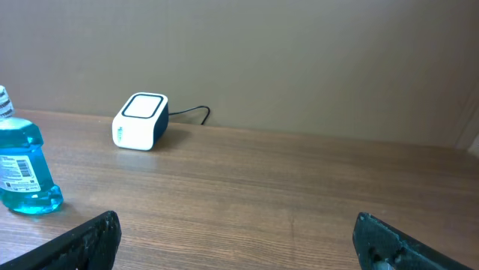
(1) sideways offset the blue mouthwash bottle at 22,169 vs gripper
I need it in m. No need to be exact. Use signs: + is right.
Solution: -0.27
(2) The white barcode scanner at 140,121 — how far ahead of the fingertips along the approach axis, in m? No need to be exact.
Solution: 0.39
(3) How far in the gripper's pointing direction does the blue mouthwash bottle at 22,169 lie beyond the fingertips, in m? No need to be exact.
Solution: 0.18
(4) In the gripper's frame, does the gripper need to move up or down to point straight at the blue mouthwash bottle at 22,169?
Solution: down
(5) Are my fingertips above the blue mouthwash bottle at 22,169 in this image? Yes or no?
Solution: No
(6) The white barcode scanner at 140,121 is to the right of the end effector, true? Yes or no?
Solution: No
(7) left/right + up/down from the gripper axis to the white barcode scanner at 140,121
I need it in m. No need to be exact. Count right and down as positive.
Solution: -0.20, 0.11
